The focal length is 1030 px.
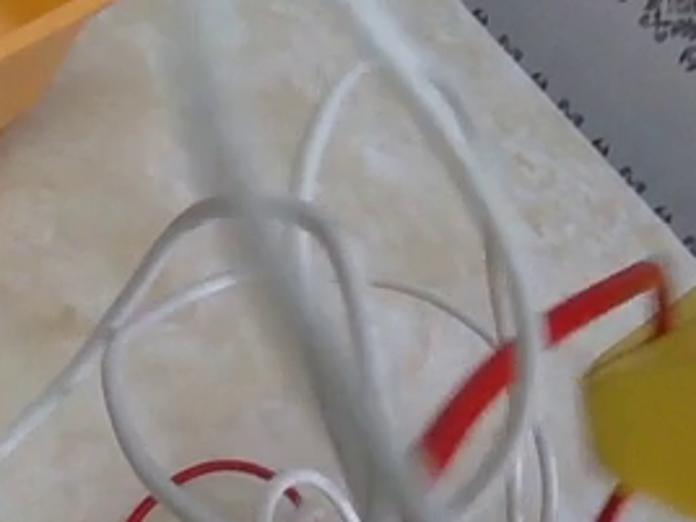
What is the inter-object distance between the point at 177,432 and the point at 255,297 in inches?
2.86

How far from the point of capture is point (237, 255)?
0.364m

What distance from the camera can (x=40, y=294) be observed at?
0.981 feet

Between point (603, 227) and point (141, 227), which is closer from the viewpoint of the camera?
point (141, 227)

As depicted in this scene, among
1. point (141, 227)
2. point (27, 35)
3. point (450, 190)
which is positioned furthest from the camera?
point (450, 190)

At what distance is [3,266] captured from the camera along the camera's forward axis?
0.298 m

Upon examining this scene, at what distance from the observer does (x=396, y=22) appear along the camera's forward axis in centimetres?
55.7

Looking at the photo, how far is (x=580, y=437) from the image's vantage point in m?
0.410

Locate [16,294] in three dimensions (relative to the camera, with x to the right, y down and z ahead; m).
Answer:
(-0.097, 0.010, 0.294)

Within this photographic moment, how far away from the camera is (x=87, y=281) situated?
31.4cm

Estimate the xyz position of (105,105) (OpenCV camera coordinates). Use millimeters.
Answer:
(-89, -56, 375)

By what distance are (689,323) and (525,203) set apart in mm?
365

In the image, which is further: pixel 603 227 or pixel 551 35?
pixel 551 35

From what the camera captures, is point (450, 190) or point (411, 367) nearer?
point (411, 367)

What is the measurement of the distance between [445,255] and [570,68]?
0.975ft

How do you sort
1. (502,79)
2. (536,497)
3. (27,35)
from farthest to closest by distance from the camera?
(502,79)
(536,497)
(27,35)

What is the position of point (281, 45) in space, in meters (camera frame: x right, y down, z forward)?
(-0.031, -0.095, 0.473)

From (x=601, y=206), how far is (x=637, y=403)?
42.8cm

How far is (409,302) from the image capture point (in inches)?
15.90

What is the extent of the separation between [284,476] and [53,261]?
0.097 metres

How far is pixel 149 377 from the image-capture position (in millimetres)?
302

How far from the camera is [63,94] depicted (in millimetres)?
366
